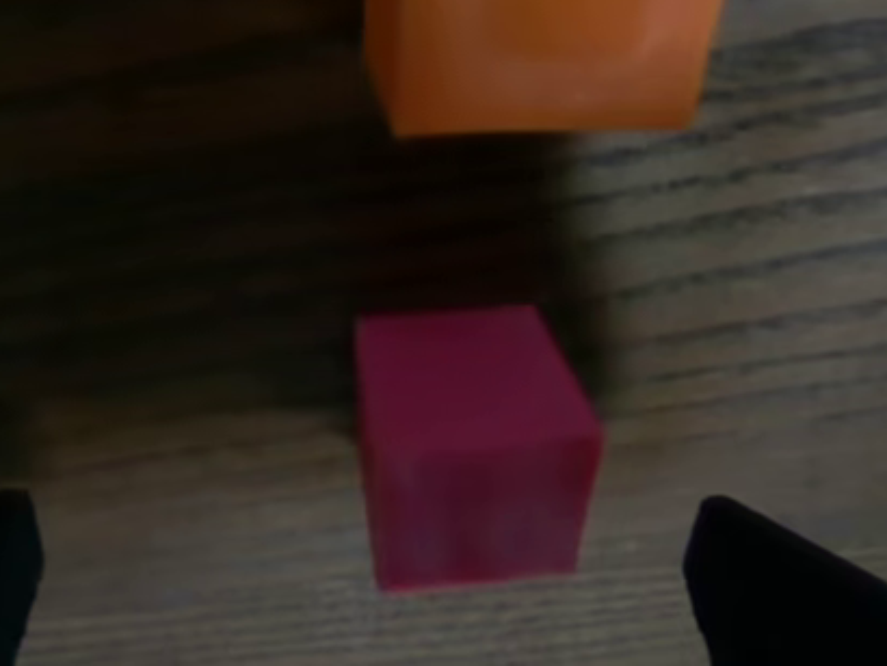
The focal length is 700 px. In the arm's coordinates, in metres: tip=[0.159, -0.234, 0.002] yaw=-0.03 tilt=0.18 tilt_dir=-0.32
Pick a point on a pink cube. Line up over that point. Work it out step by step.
Pink cube: pixel (477, 442)
Going straight down, the gripper lands at: (345, 457)
Offset right in the picture ≈ 0.013 m
Offset up in the picture ≈ 0.025 m
Picture right, in the arm's axes = (cos(yaw), sin(yaw)) = (cos(-0.03), sin(-0.03)) = (1.000, -0.030)
Picture up, in the arm's axes = (-sin(yaw), cos(yaw)) = (0.030, 1.000)
Move = offset right × picture right + offset up × picture up = 0.013 × (1.000, -0.030) + 0.025 × (0.030, 1.000) = (0.014, 0.025) m
Goal = tip + move = (0.159, -0.234) + (0.014, 0.025) = (0.173, -0.209) m
Length of the move = √(0.014² + 0.025²) = 0.029 m
Already lined up (within 0.02 m)? 0.029 ≥ 0.02, so no
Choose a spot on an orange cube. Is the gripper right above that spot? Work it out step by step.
Orange cube: pixel (554, 5)
Going straight down, the gripper lands at: (345, 457)
Offset right in the picture ≈ 0.015 m
Offset up in the picture ≈ 0.070 m
Picture right, in the arm's axes = (cos(yaw), sin(yaw)) = (cos(-0.03), sin(-0.03)) = (1.000, -0.030)
Picture up, in the arm's axes = (-sin(yaw), cos(yaw)) = (0.030, 1.000)
Move = offset right × picture right + offset up × picture up = 0.015 × (1.000, -0.030) + 0.070 × (0.030, 1.000) = (0.017, 0.070) m
Goal = tip + move = (0.159, -0.234) + (0.017, 0.070) = (0.176, -0.164) m
Length of the move = √(0.017² + 0.070²) = 0.072 m
Lined up (within 0.02 m)? 0.072 ≥ 0.02, so no
